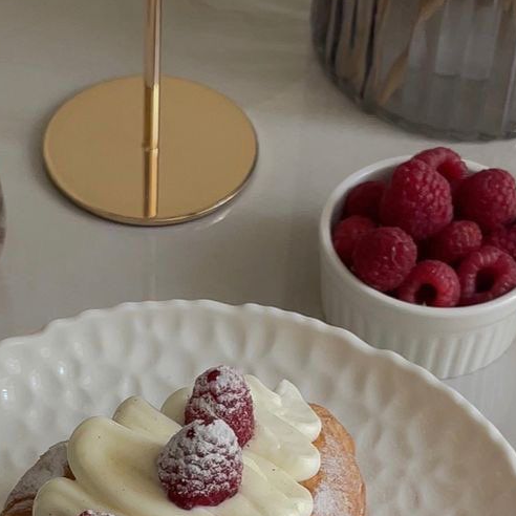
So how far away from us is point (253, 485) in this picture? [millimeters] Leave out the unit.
599
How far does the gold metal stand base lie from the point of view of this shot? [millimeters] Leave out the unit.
818
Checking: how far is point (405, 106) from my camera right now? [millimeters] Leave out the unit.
836
